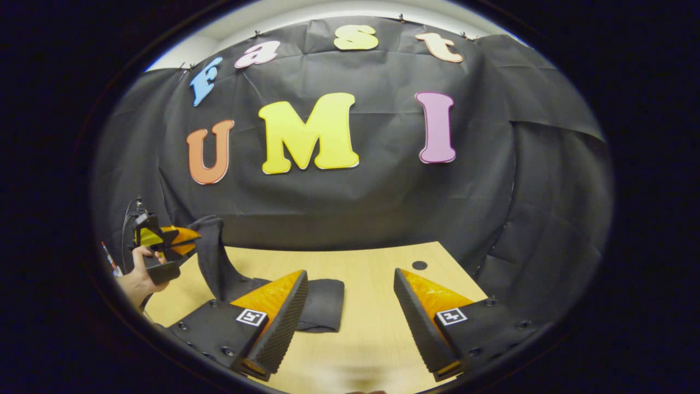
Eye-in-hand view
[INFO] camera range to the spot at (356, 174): 653 mm
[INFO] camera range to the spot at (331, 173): 662 mm
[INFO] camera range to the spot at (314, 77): 572 mm
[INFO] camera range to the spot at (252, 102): 612 mm
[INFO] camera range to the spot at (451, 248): 713 mm
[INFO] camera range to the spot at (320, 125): 619 mm
